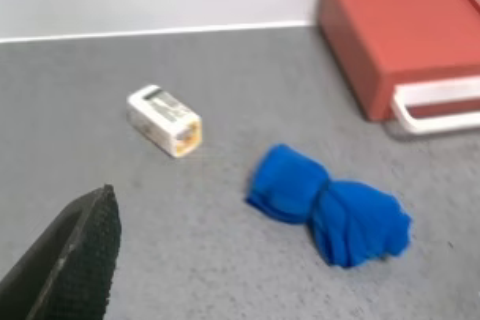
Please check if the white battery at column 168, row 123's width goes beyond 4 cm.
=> yep
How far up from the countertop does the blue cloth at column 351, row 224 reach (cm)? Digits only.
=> 5.9
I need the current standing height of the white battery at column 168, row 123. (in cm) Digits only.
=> 4.4
